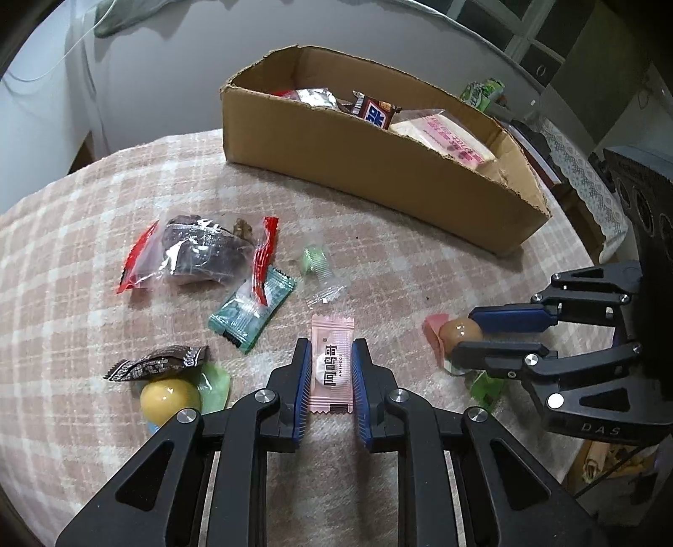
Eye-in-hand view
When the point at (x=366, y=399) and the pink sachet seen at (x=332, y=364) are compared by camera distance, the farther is the pink sachet seen at (x=332, y=364).
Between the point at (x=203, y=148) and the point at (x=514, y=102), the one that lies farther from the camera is the point at (x=514, y=102).
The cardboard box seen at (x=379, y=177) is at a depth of 15.6 centimeters.
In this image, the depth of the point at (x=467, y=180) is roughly 13.6 centimeters.
